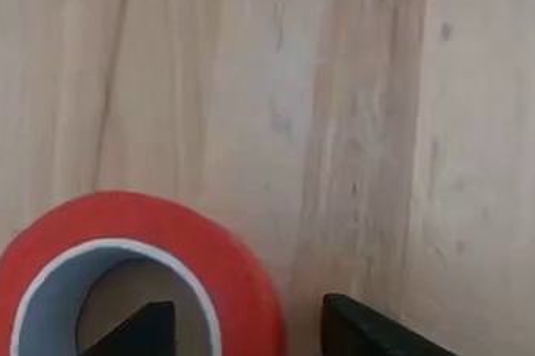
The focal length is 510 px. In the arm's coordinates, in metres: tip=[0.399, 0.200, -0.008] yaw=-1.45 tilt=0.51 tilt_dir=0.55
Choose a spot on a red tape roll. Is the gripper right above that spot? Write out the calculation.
Red tape roll: pixel (110, 227)
Spot straight below the gripper: (248, 314)
Error right in the image: about -0.023 m
Error up in the image: about 0.017 m
Image right, in the arm's axes = (cos(yaw), sin(yaw)) = (cos(-1.45), sin(-1.45)) = (0.121, -0.993)
Image up, in the arm's axes = (-sin(yaw), cos(yaw)) = (0.993, 0.121)
Move = error right * image right + error up * image up = -0.023 * (0.121, -0.993) + 0.017 * (0.993, 0.121) = (0.014, 0.025) m
Target = tip + move = (0.399, 0.200) + (0.014, 0.025) = (0.413, 0.225) m
Length of the move = sqrt(0.014^2 + 0.025^2) = 0.029 m
Lined up (within 0.02 m)? 0.029 >= 0.02, so no
